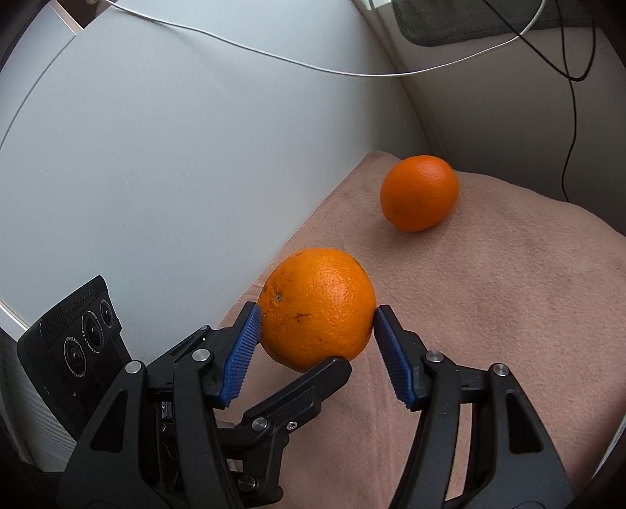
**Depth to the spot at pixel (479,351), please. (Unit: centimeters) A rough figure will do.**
Around 12 centimeters

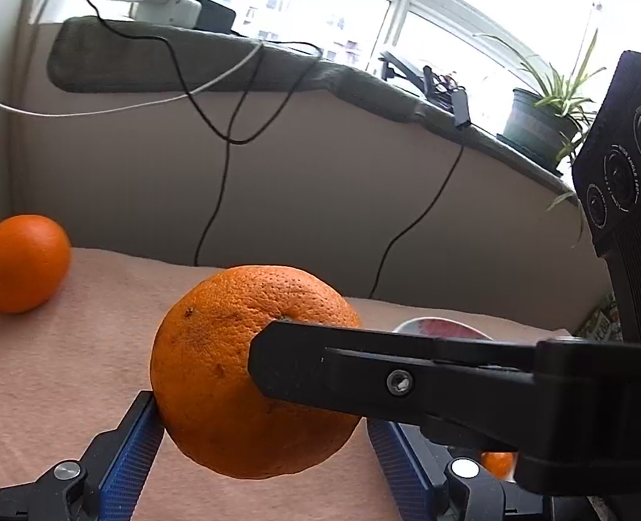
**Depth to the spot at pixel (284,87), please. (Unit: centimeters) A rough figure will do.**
Around 36 centimeters

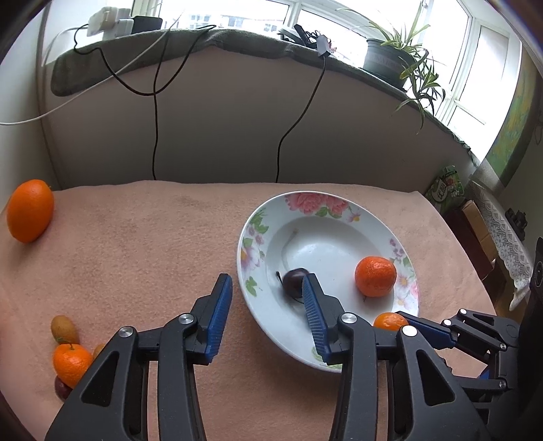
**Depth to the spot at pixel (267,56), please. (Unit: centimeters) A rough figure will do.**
Around 25 centimeters

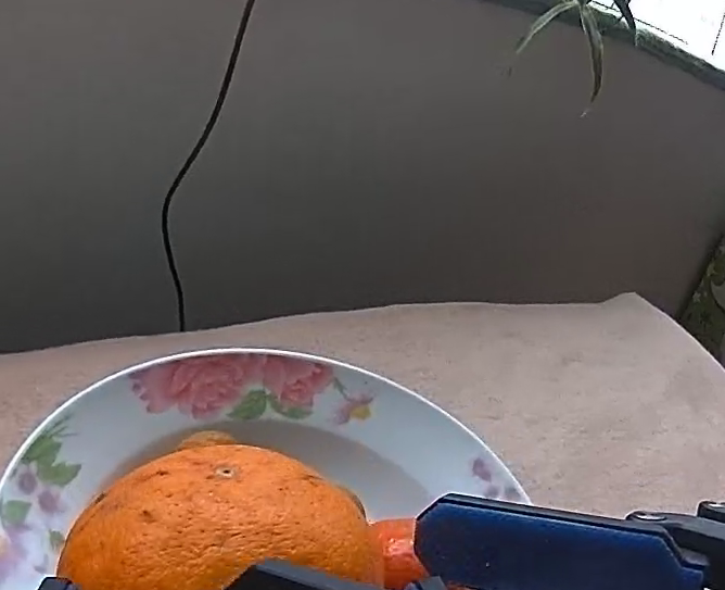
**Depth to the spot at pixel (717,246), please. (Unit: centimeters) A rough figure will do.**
Around 78 centimeters

